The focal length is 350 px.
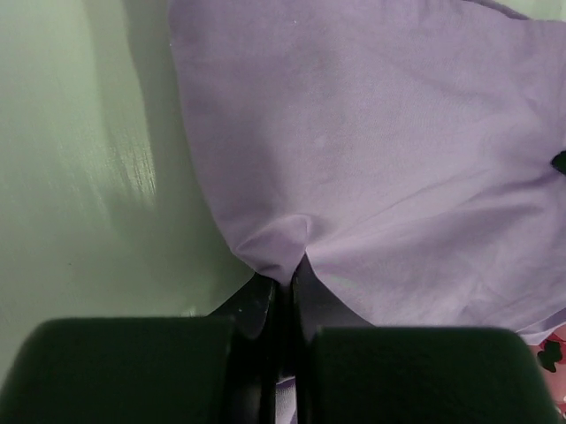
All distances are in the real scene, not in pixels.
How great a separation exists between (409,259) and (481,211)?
0.240 ft

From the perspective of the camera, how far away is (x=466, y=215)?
21.7cm

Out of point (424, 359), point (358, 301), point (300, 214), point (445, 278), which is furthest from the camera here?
point (445, 278)

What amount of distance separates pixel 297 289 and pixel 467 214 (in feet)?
0.54

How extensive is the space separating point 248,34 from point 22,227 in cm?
9.4

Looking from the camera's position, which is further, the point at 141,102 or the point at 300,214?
the point at 300,214

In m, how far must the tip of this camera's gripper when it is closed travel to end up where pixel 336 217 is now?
0.03

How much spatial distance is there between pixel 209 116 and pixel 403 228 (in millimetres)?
121

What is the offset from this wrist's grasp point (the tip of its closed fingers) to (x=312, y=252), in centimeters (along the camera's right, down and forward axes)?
(0.9, 0.0, 0.6)

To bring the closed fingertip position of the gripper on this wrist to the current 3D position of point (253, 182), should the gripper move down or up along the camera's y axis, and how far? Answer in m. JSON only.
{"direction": "up", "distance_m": 0.030}

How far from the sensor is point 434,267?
0.20 metres

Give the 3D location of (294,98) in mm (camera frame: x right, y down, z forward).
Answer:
(-1, -45, 137)

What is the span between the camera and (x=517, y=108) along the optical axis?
22.1 centimetres

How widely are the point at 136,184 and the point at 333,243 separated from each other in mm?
91

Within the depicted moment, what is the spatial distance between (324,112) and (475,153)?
4.48 inches

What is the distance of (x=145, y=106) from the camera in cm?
10.5

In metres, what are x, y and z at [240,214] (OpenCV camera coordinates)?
(-0.021, 0.001, 0.132)

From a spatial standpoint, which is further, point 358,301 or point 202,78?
point 358,301

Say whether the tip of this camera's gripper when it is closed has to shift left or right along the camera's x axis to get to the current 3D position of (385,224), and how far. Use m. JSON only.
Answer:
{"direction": "right", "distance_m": 0.048}

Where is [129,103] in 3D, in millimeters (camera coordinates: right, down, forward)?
(-50, -33, 102)

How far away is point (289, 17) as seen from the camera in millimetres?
127

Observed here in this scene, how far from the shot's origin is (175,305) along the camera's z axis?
0.13 metres

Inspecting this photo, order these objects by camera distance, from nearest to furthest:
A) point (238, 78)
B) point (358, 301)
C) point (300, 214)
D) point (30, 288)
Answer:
1. point (30, 288)
2. point (238, 78)
3. point (300, 214)
4. point (358, 301)

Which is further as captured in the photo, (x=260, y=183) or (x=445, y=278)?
(x=445, y=278)

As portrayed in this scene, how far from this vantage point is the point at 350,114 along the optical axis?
0.502 ft

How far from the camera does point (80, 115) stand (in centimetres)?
9.4

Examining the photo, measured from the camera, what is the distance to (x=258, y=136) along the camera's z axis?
5.18 inches
